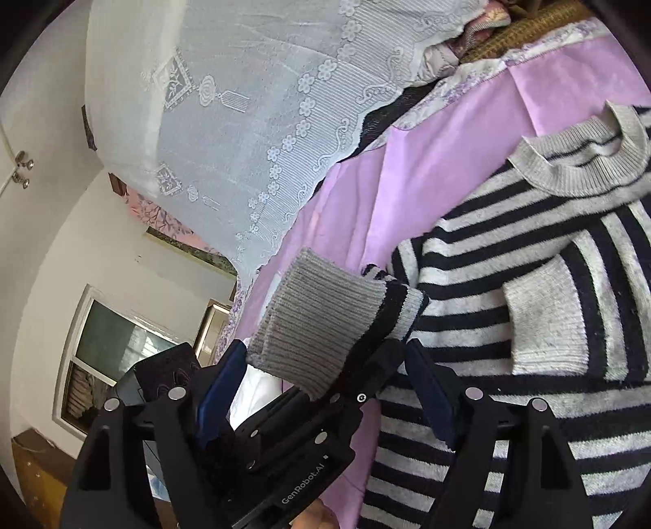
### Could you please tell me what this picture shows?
A black gripper is at the end of a striped sweater's sleeve, with the sweater lying on a lilac cloth in a room.

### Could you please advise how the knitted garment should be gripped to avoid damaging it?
Gently, without stretching the knit

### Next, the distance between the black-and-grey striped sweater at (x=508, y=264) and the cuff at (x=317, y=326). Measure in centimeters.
around 15.2 centimetres

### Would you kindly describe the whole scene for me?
A black and grey striped sweater lies on a lilac cloth, with one sleeve end at the jaws of a black gripper. A pale, sheer fabric with floral embroidery hangs nearby. The room appears tilted in the view, with pale walls and a window in the background.

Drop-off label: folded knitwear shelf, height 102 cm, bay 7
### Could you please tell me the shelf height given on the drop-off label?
The shelf height on the label is 102 cm.

